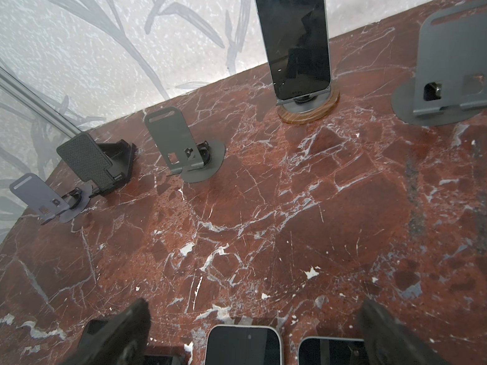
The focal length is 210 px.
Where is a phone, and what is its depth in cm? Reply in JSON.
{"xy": [293, 21], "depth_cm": 23.2}
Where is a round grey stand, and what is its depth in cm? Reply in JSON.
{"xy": [453, 114], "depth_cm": 22.5}
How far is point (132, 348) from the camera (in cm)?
8.2
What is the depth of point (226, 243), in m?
0.253
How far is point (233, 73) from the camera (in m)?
0.506
